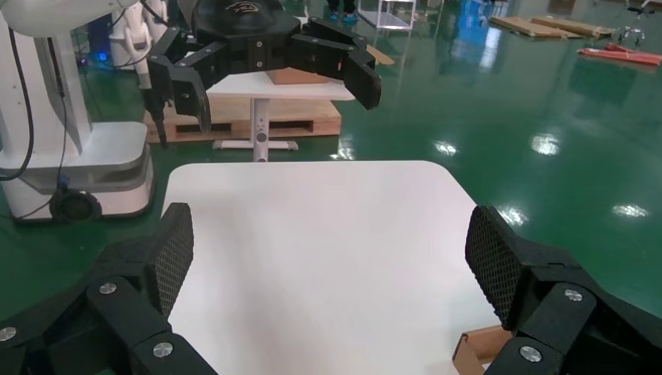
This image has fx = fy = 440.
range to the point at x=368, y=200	80.7 centimetres
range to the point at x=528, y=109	307.9 centimetres
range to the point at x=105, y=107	284.7 centimetres
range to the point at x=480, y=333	50.7 centimetres
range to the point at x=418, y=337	55.6 centimetres
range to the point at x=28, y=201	170.5 centimetres
